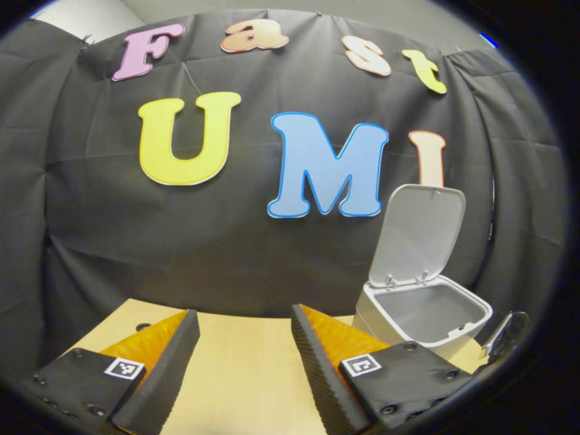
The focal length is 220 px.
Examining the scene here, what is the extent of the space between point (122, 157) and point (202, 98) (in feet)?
1.092

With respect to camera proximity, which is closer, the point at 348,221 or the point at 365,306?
the point at 365,306

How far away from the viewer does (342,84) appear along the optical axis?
1.937ft

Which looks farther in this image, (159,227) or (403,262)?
(159,227)

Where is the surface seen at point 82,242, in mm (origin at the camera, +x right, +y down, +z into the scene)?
(-733, 112, 517)

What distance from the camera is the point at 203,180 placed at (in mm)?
566

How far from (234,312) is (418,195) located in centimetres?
63.5

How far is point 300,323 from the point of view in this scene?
0.383 feet

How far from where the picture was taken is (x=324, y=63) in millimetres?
572

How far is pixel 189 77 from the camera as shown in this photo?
517 mm

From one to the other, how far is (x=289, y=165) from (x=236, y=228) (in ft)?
0.811

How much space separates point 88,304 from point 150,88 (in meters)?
1.007

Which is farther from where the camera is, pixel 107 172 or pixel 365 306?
pixel 107 172

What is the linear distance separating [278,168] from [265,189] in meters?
0.075

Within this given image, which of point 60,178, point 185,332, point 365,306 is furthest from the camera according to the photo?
point 60,178

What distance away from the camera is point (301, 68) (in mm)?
565

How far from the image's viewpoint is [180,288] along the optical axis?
0.600 m

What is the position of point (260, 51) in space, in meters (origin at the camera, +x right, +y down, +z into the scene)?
(-0.054, -0.636, 0.536)

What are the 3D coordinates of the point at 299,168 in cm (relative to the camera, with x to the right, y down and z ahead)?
(2.9, -15.3, 59.6)

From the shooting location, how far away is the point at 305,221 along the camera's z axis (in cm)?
62.7

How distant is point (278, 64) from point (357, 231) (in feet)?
2.156

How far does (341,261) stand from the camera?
664 mm

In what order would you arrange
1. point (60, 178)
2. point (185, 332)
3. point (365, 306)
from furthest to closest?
1. point (60, 178)
2. point (365, 306)
3. point (185, 332)
